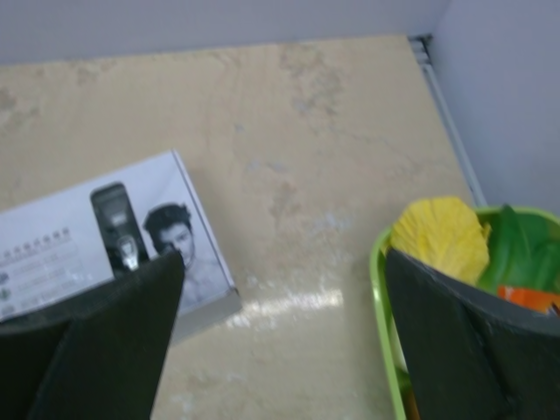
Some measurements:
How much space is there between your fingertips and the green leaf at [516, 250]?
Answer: 33.6 cm
